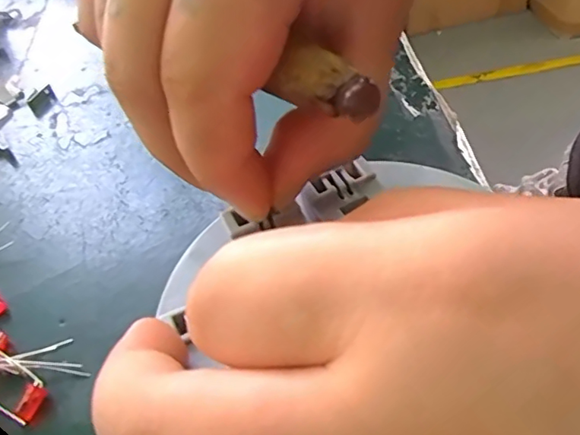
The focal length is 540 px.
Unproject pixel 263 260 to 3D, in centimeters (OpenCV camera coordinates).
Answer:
(-0.4, 0.7, 8.2)

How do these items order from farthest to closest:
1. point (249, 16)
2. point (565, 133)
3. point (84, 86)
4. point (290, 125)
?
point (565, 133) > point (84, 86) > point (290, 125) > point (249, 16)

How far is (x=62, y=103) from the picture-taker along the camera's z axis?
0.241 m

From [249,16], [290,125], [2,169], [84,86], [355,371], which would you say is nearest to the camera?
[355,371]

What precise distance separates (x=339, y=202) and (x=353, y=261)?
0.245 feet

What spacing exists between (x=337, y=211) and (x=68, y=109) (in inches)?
5.81

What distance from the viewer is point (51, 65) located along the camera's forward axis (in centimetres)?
26.4

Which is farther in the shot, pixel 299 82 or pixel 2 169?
pixel 2 169

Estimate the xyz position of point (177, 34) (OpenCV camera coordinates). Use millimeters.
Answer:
(-22, -36, 107)

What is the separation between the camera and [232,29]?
10.6 centimetres

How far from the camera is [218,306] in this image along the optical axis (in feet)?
0.273

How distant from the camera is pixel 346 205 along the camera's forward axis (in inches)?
5.86

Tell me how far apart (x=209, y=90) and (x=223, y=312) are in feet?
0.162

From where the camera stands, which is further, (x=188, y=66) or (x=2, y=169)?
(x=2, y=169)

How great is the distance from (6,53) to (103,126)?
9.4 cm

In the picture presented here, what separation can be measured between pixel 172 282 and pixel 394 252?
8.9 cm

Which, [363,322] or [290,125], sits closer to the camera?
[363,322]

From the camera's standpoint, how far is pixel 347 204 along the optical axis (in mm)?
149

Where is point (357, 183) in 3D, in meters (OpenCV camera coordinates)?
(0.019, -0.009, 0.151)

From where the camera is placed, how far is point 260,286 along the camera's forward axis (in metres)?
0.079

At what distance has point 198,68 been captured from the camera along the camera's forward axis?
4.26 inches

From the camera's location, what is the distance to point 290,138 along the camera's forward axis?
133mm

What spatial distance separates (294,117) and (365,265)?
6.6 centimetres
